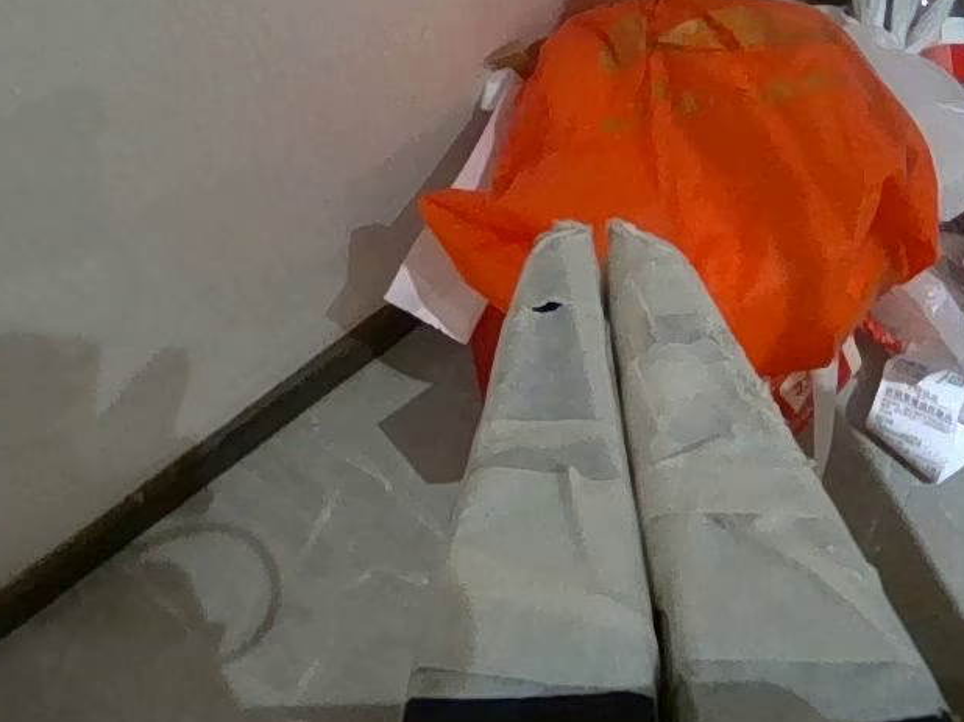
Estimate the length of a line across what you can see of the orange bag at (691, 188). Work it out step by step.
Physical span ≈ 22.7 cm
Edges: (483, 184), (938, 194)
Apparent span = sqrt((938 - 483)^2 + (194 - 184)^2) = 455 px
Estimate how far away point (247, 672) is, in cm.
67.2
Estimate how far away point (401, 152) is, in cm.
54.3
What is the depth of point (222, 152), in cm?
43.6
